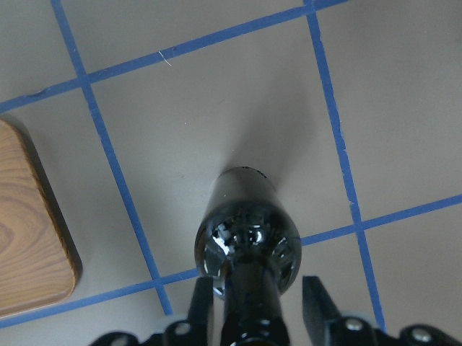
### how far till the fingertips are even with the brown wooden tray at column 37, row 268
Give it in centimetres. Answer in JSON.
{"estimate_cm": 22.2}

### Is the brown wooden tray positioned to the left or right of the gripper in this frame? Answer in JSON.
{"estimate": "left"}

